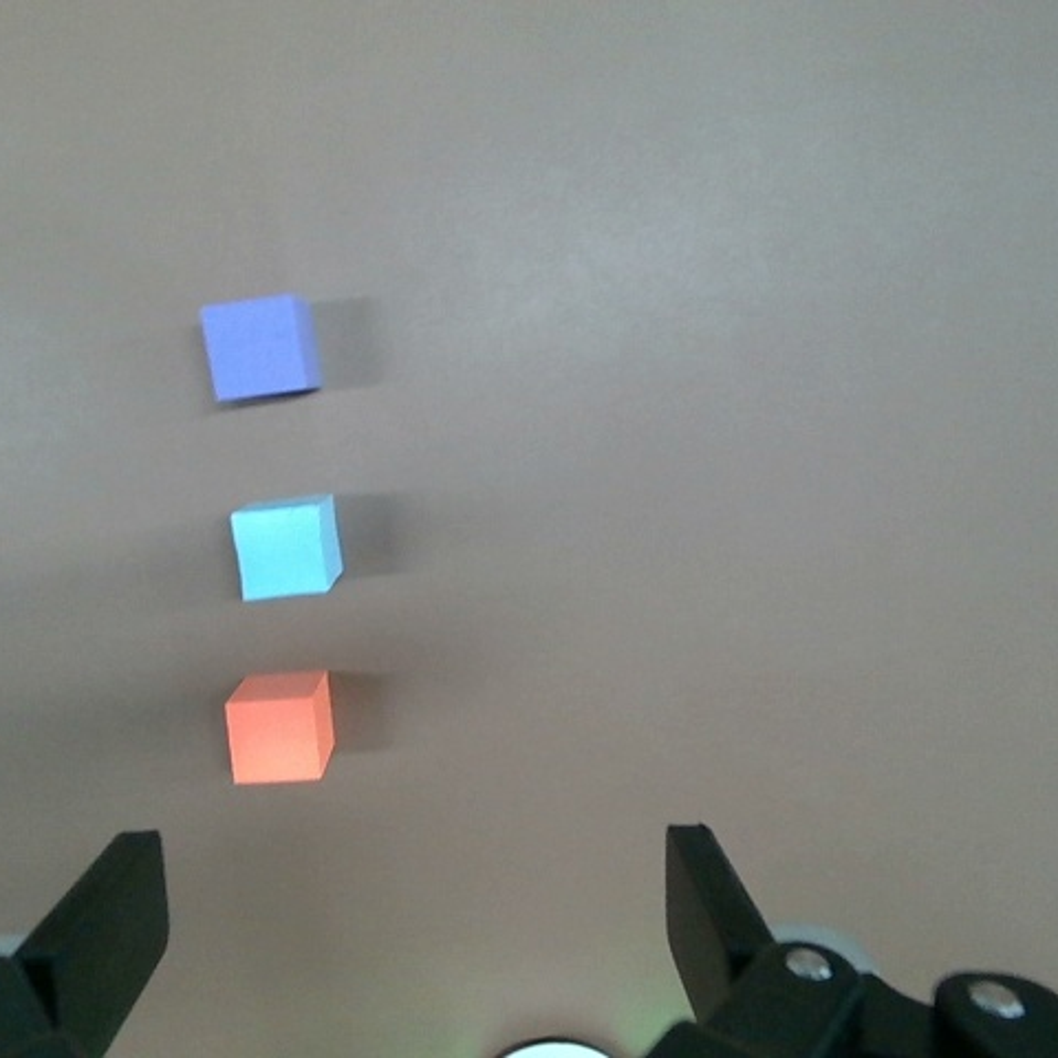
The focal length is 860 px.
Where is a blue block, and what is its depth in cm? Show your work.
Pixel: (287, 538)
Endpoints: (281, 502), (294, 594)
Span in pixels = √((294 - 281)² + (594 - 502)²) = 93 px
Actual span ≈ 6.1 cm
Distance from the camera = focal length · actual span / span in pixels = 860 · 6.1 / 93 = 56.4 cm
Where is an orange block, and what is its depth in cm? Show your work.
Pixel: (278, 715)
Endpoints: (276, 675), (284, 781)
Span in pixels = √((284 - 276)² + (781 - 675)²) = 106 px
Actual span ≈ 7.6 cm
Distance from the camera = focal length · actual span / span in pixels = 860 · 7.6 / 106 = 61.7 cm
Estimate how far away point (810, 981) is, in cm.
10.0
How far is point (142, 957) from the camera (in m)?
0.137
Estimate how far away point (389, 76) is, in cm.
56.9
